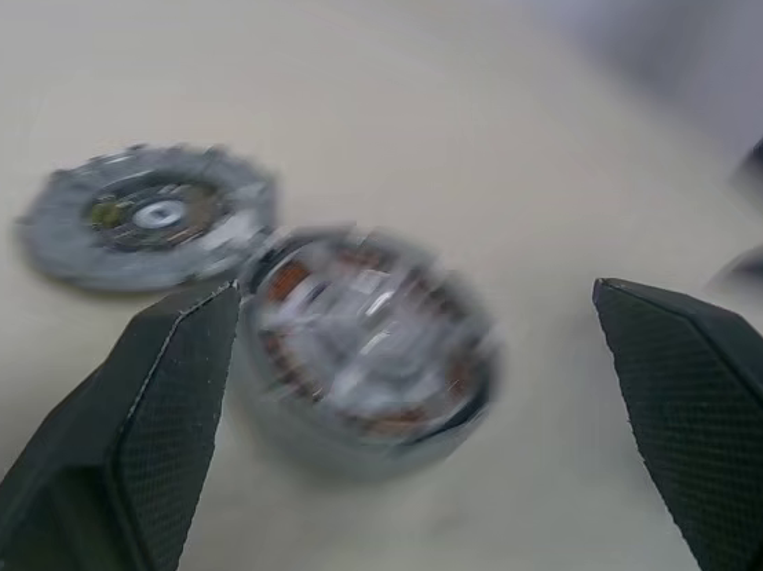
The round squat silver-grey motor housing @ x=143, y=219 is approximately 9.2 cm in width.
